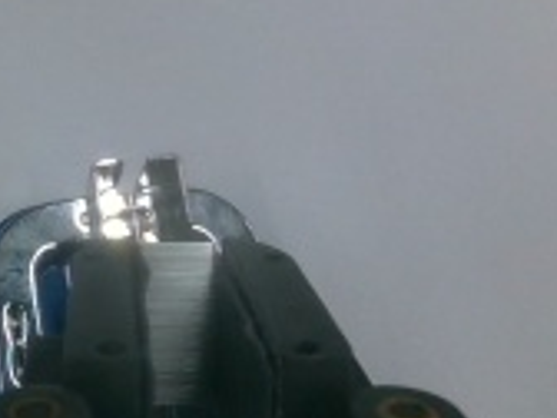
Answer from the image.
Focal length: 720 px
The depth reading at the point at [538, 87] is 19.9 centimeters.
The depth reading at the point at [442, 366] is 16.3 centimeters.
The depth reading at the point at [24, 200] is 14.8 centimeters.
